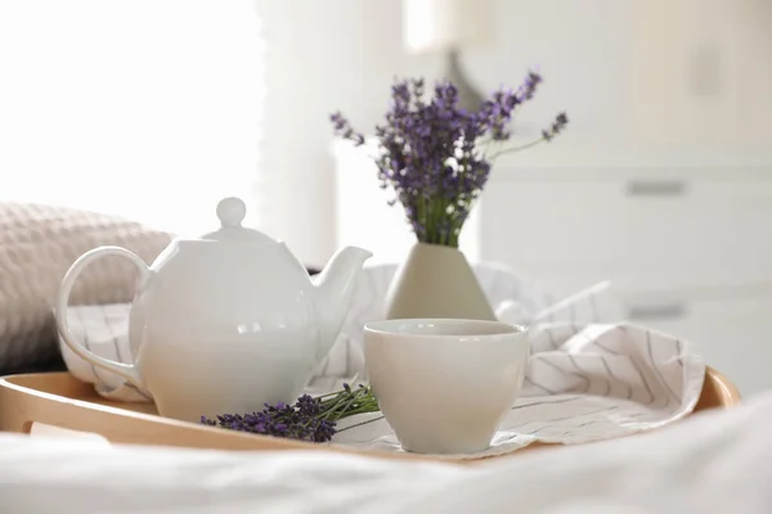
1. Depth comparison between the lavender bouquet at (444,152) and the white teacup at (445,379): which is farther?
the lavender bouquet
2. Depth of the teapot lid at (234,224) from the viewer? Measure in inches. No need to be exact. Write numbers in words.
forty-four inches
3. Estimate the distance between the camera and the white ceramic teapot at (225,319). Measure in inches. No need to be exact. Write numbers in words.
forty-one inches
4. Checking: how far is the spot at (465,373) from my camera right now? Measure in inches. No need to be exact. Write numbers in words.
thirty-nine inches
